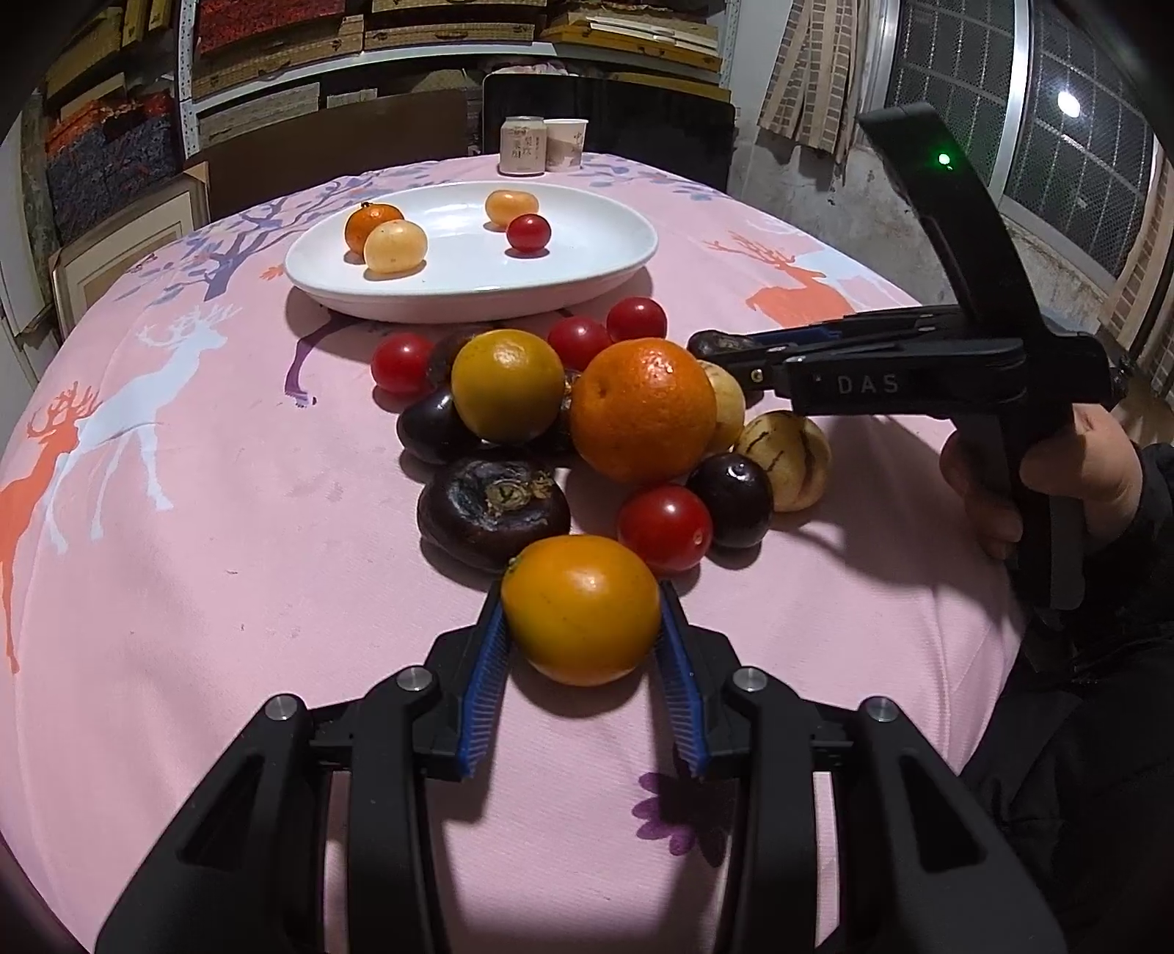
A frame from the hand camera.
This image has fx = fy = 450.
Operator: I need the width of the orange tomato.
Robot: 36 mm
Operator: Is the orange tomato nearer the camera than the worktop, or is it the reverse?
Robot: the orange tomato
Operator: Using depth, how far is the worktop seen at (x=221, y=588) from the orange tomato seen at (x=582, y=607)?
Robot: 127 mm
